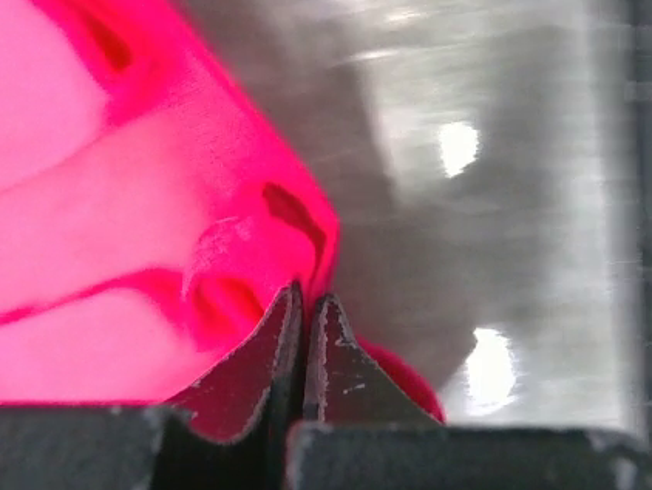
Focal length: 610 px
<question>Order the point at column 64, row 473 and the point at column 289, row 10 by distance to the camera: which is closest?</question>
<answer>point at column 64, row 473</answer>
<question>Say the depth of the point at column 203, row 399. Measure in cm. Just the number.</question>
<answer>8.2</answer>
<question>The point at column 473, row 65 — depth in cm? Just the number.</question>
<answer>14.1</answer>
